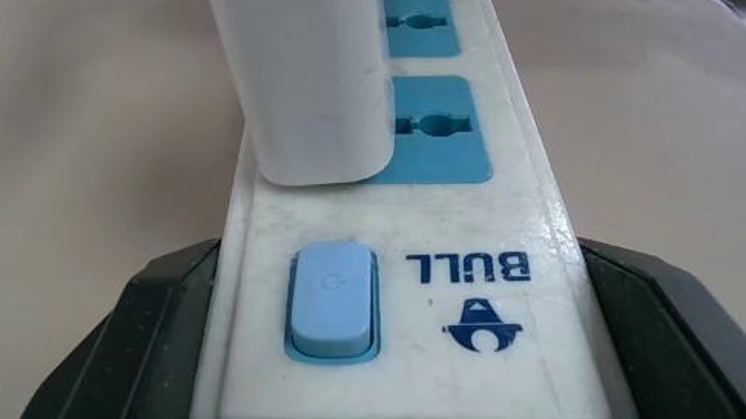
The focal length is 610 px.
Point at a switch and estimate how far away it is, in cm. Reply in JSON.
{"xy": [329, 318], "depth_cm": 8.1}
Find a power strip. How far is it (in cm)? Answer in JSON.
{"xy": [482, 390], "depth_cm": 7.6}
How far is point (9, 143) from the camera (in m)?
0.16
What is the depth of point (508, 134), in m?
0.11
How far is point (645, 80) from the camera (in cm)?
17.8
